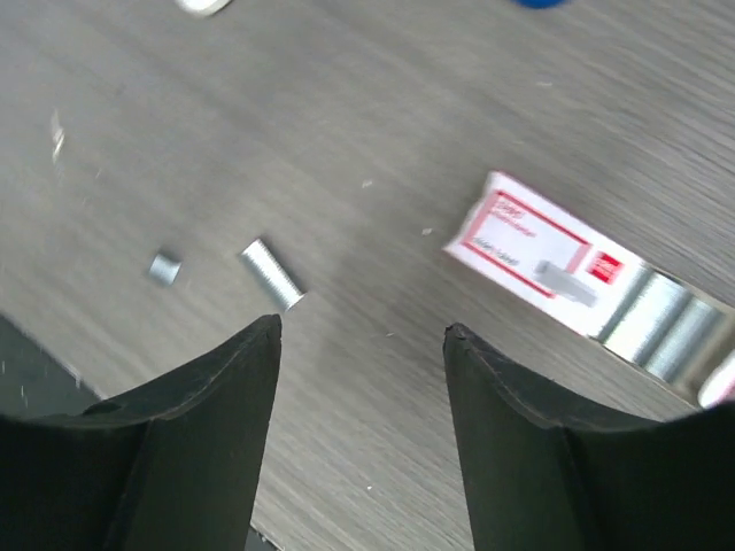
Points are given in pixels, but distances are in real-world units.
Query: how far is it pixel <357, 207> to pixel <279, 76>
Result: around 7.2 cm
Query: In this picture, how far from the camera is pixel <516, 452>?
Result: around 7.9 cm
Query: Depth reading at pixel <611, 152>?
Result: around 18.4 cm
